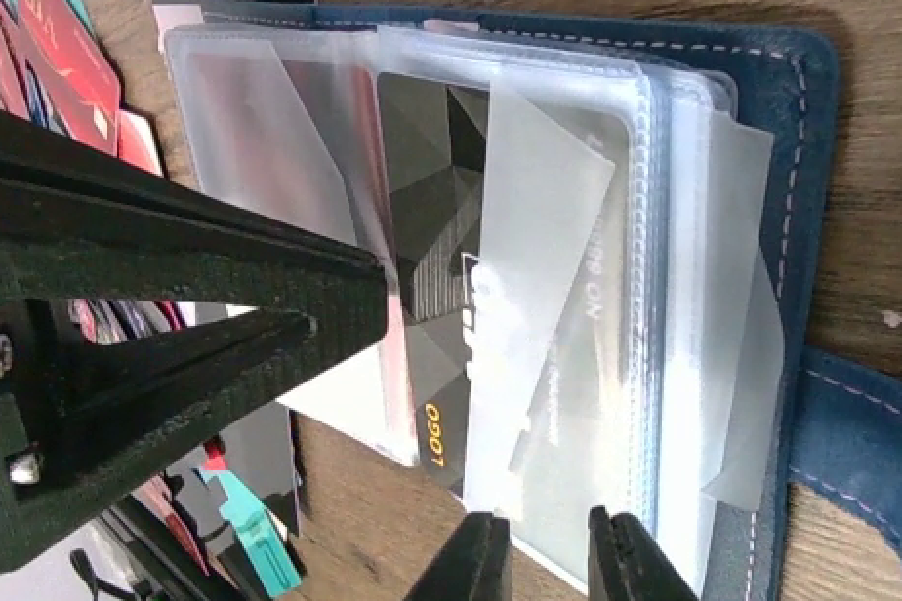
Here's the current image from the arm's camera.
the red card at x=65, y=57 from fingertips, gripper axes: left 17.6 cm / up 3.0 cm / forward 20.9 cm
